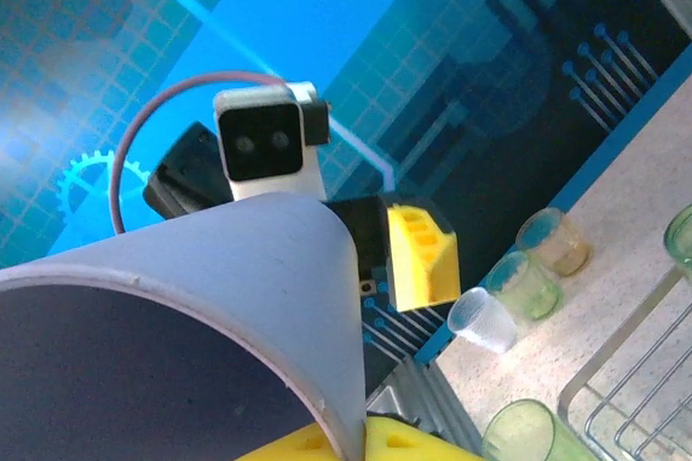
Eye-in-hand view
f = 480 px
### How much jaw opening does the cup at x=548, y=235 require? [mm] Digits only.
64

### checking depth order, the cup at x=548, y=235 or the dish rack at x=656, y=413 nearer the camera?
dish rack

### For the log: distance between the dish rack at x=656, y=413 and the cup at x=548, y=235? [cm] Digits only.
26.5

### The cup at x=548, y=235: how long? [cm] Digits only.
9.8

